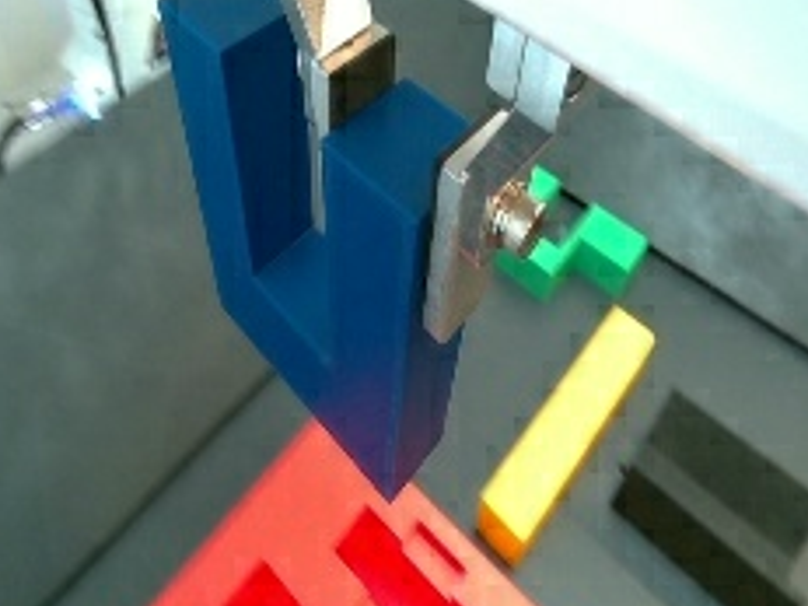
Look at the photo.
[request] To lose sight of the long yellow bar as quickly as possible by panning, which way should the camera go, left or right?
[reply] Left.
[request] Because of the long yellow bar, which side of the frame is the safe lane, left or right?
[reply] Left.
